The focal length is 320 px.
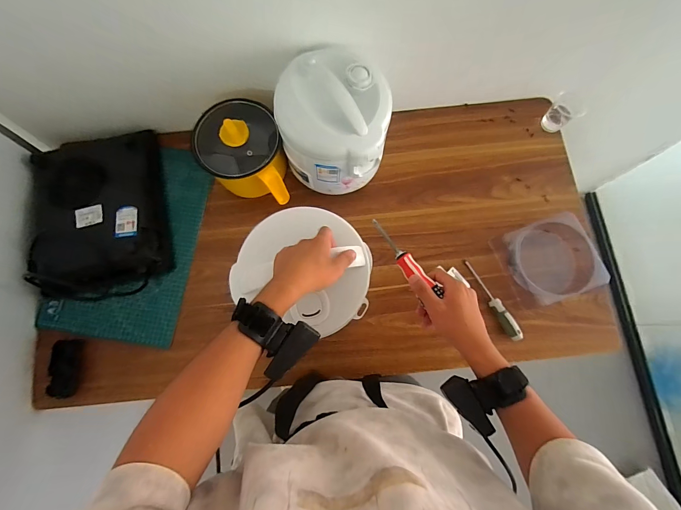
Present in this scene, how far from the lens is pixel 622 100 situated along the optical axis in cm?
126.1

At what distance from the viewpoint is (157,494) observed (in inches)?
9.82

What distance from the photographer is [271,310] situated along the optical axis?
343 mm

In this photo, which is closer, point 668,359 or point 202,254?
point 202,254

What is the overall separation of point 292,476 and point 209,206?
60.2cm

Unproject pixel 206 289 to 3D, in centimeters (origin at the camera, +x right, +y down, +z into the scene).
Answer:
(-29.4, 7.6, 69.5)

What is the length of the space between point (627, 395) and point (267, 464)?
5.525 feet

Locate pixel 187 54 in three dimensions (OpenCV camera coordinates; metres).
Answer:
(-0.462, -0.606, 0.957)

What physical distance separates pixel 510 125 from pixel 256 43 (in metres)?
0.807

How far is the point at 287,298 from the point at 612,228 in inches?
67.27

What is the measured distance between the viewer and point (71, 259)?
2.183 ft

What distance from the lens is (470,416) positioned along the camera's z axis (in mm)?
392

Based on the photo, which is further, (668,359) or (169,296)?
(668,359)

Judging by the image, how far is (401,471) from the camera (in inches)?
10.46

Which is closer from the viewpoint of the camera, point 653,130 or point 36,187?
point 36,187

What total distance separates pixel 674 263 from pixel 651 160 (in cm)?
41.5

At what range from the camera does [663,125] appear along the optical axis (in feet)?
3.904

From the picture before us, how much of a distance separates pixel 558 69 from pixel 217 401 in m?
0.979

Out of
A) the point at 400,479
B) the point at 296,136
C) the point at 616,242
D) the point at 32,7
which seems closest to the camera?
the point at 400,479

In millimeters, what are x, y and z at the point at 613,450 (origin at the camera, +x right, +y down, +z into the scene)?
(1148, 823, 1331)

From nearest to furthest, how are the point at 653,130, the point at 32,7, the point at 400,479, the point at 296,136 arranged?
the point at 400,479, the point at 296,136, the point at 32,7, the point at 653,130

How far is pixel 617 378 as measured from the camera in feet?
4.401

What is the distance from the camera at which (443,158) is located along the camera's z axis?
74.8 centimetres
